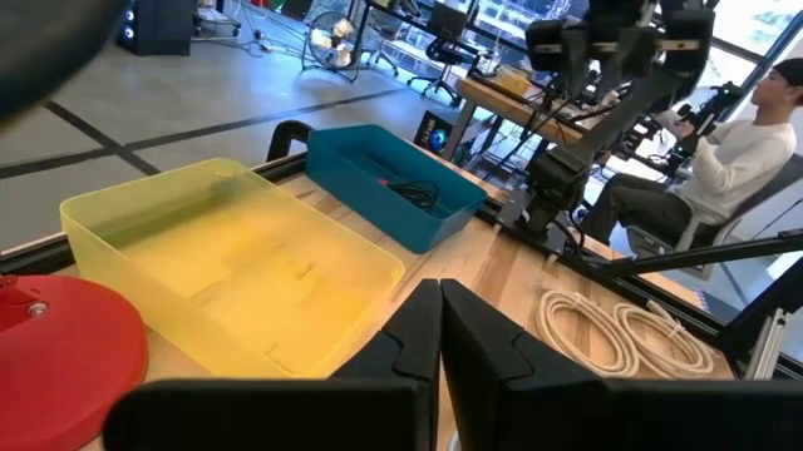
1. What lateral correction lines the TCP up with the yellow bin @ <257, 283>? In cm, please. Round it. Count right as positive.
-16
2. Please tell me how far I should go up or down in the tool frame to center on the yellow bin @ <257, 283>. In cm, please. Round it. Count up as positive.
-14
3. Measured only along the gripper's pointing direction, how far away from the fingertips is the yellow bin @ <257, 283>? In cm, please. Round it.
28
